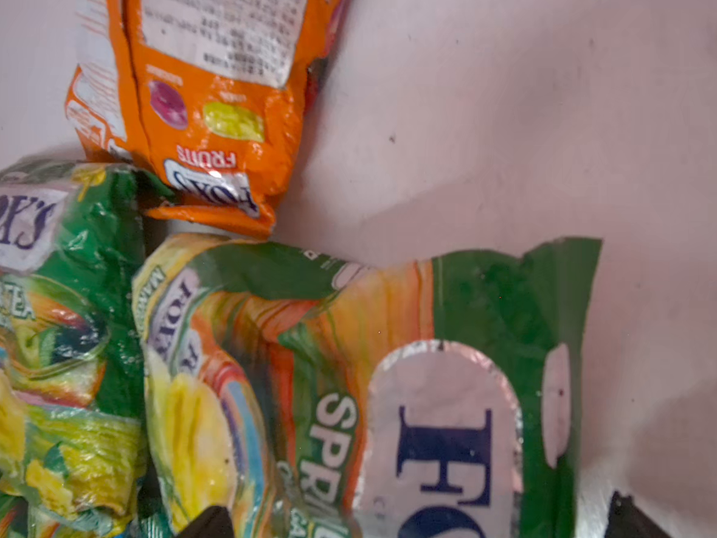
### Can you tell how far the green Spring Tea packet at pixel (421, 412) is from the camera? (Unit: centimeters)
Estimated at 8.0 centimeters.

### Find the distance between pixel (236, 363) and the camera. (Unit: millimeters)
Roughly 107 millimeters from the viewpoint.

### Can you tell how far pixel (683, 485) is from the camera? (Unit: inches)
Its depth is about 3.4 inches.

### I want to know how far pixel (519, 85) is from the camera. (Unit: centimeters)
It's roughly 10.6 centimeters from the lens.

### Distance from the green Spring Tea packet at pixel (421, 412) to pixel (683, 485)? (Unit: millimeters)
69 millimeters or so.

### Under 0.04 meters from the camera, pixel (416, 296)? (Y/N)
N.

